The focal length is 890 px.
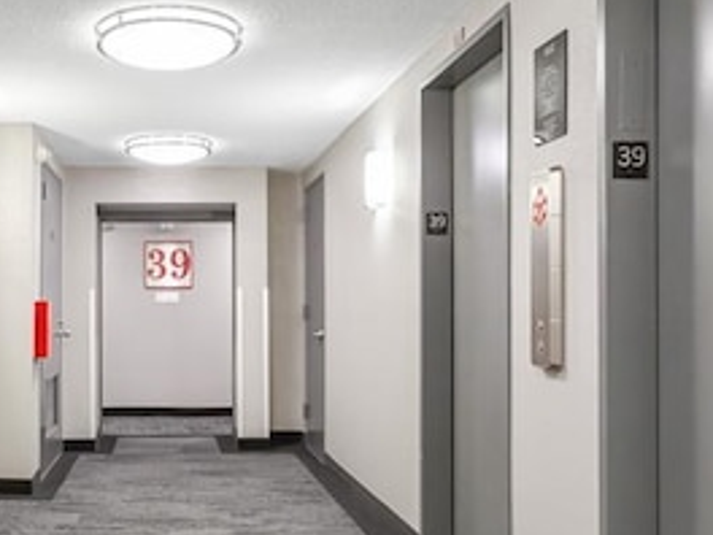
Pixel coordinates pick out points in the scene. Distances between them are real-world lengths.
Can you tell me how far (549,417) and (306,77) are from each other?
8.72 feet

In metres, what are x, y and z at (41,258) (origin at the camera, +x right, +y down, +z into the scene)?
(-2.33, -0.08, 6.34)

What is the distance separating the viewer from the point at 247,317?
8.27 m

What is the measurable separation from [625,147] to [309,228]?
5.71 m

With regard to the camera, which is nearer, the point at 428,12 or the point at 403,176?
the point at 428,12

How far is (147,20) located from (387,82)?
74.9 inches

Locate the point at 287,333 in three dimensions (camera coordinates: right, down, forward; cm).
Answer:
(-69, 65, 874)

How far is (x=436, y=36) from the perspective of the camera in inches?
177

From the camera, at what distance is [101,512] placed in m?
5.56

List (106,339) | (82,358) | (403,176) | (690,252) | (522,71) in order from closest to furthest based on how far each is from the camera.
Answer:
(690,252) → (522,71) → (403,176) → (82,358) → (106,339)

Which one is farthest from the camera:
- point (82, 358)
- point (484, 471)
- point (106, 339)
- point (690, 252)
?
point (106, 339)

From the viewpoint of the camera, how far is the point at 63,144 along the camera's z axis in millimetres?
6858

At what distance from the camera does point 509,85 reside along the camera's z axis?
3689 mm

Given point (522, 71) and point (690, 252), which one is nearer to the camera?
point (690, 252)

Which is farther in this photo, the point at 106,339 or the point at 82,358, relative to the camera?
the point at 106,339

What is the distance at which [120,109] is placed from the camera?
5.72 metres

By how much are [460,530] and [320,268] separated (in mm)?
3490

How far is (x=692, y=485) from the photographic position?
270 centimetres

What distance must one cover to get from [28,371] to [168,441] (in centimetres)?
321

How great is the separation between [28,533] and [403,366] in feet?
7.76

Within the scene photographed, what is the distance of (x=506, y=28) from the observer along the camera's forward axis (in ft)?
12.1

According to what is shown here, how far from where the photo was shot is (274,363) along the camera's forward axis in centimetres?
863

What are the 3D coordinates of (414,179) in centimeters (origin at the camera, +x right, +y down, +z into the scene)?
(28, -46, 492)
